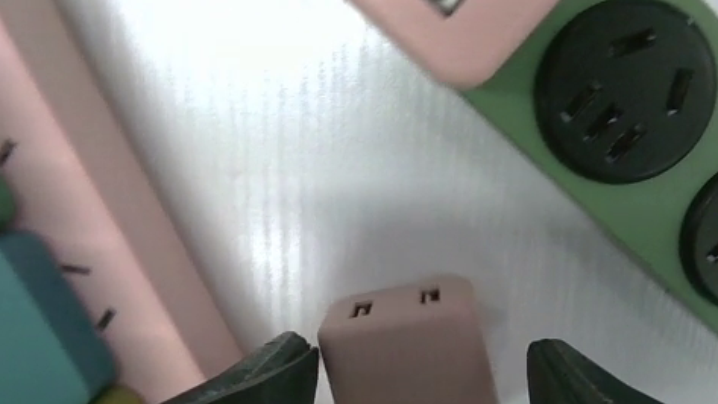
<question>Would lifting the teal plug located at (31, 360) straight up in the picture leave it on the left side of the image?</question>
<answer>yes</answer>
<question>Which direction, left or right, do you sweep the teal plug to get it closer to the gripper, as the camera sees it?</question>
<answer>right</answer>
